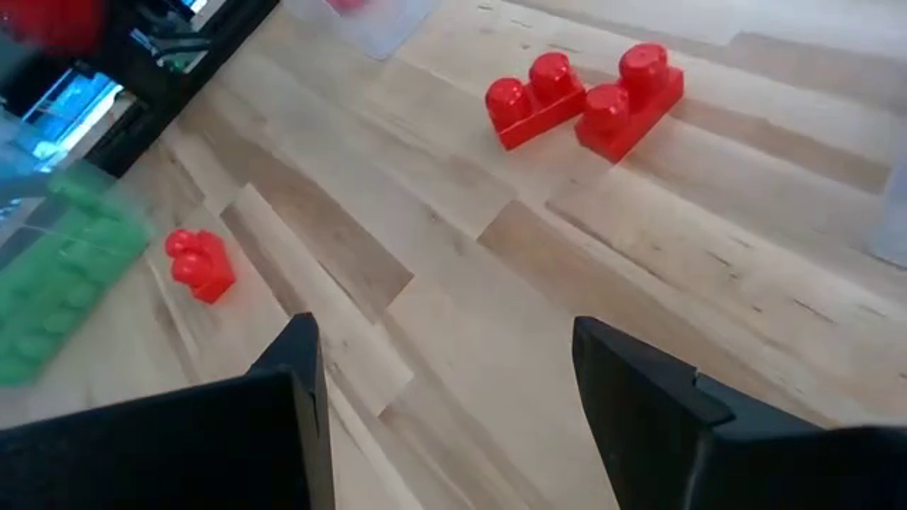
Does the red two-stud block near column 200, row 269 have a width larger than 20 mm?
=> yes
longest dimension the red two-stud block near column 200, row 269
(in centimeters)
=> 6.3 cm
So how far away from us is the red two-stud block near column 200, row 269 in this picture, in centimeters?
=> 36.7 cm
